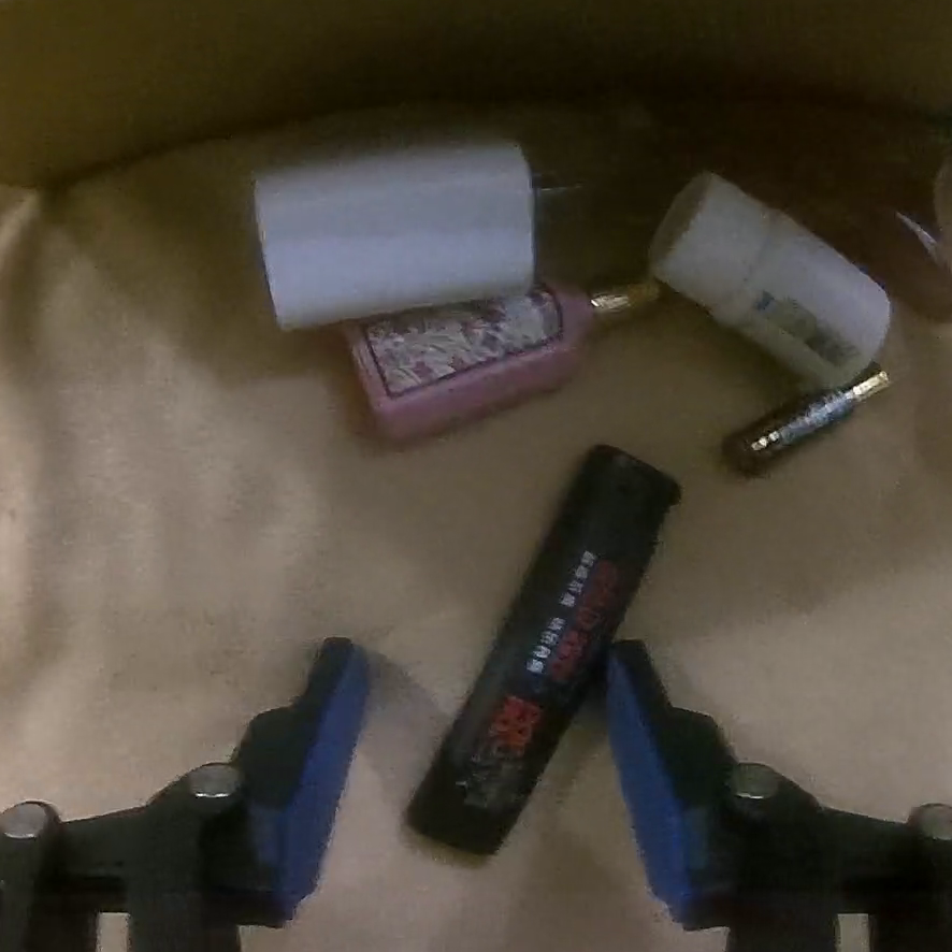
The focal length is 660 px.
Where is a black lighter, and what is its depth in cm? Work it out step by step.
Position in the image: (550, 648)
Edge pixels: (498, 631), (596, 680)
Size in the image = √((596 - 498)² + (680 - 631)²) = 110 px
Physical size ≈ 2.0 cm
Distance from the camera = focal length × physical size / size in the image = 660 × 2.0 / 110 = 12.0 cm
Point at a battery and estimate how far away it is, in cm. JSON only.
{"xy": [805, 422], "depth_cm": 12.5}
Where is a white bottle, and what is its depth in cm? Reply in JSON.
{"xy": [776, 279], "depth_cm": 11.0}
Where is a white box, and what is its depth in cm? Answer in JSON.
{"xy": [397, 231], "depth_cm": 9.4}
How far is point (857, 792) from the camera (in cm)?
12.5
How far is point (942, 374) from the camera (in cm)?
13.2
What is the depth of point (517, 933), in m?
0.117
